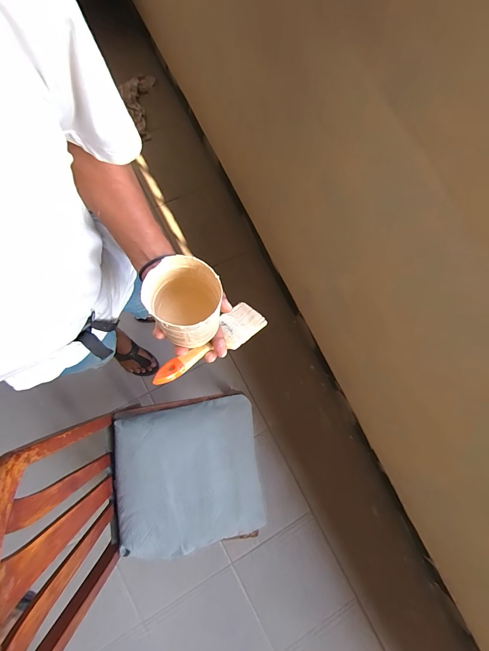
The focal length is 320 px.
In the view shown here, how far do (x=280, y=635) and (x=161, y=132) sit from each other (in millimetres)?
2371

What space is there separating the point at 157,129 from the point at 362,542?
2.170 metres

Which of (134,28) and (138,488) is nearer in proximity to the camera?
(138,488)

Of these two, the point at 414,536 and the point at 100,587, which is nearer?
the point at 100,587

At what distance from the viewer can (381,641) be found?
1354 mm

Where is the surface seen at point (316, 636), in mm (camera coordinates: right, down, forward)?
(306, 1321, 1353)

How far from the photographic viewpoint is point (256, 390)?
1.482 metres

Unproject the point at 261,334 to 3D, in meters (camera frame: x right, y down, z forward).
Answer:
(0.084, 0.045, 1.540)

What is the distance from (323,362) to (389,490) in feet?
2.109

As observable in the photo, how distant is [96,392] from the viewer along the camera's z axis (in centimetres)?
140.3

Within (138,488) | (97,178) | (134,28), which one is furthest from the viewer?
(134,28)

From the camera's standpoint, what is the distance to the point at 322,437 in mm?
1466

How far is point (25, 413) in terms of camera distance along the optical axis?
132.8 cm

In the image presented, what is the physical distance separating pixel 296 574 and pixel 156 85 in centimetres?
239.2

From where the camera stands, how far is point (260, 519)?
3.212ft

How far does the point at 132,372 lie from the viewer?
140.9 cm

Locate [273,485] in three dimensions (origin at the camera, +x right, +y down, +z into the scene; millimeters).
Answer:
(131, 726, 1442)

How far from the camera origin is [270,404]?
1479 mm

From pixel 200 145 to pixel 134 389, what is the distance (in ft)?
4.088

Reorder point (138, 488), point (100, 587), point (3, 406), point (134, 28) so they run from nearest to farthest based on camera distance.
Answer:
1. point (100, 587)
2. point (138, 488)
3. point (3, 406)
4. point (134, 28)

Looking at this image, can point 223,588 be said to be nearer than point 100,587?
No

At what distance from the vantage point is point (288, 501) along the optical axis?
143.8 centimetres

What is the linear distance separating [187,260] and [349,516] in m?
1.507
